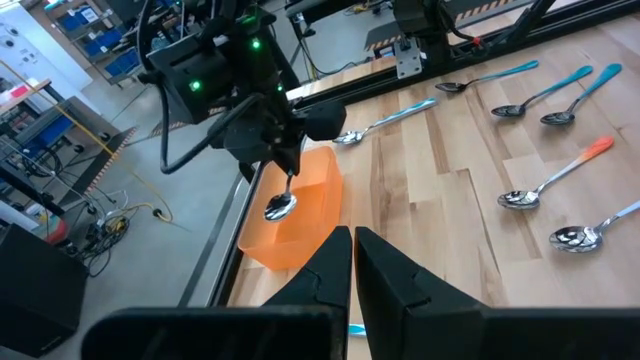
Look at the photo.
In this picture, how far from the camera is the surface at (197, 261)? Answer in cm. It's 196.0 centimetres away.
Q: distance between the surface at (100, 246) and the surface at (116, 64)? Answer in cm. ~437.9 centimetres
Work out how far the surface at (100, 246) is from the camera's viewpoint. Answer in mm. It's about 2551 millimetres away.
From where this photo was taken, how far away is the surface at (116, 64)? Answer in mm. The camera is 5590 millimetres from the surface at (116, 64).
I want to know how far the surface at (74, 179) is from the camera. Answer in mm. The surface at (74, 179) sits about 3678 millimetres away.
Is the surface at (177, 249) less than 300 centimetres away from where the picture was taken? Yes
